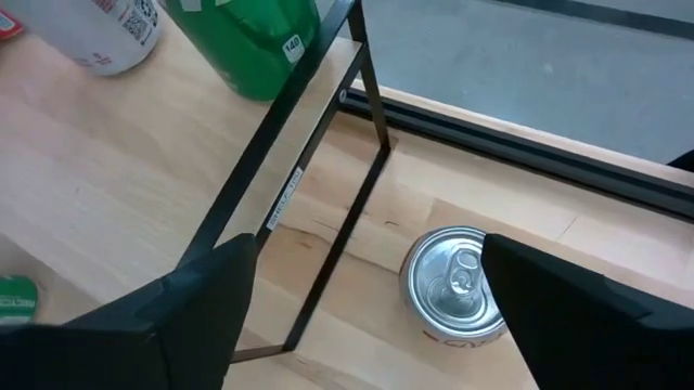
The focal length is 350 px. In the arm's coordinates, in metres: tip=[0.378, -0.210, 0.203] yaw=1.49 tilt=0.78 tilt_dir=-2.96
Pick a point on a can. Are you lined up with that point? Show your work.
Can: pixel (454, 281)
Going straight down, the gripper lands at: (405, 285)
Gap right in the picture: about 0.025 m
Gap up in the picture: about 0.002 m
Picture right, in the arm's axes = (cos(yaw), sin(yaw)) = (cos(1.49), sin(1.49)) = (0.081, 0.997)
Picture up, in the arm's axes = (-sin(yaw), cos(yaw)) = (-0.997, 0.081)
Move = gap right * picture right + gap up * picture up = 0.025 * (0.081, 0.997) + 0.002 * (-0.997, 0.081) = (0.000, 0.025) m
New position = tip + move = (0.378, -0.210) + (0.000, 0.025) = (0.378, -0.185) m
Distance to move = sqrt(0.000^2 + 0.025^2) = 0.025 m
Lined up (within 0.02 m)? 0.025 >= 0.02, so no
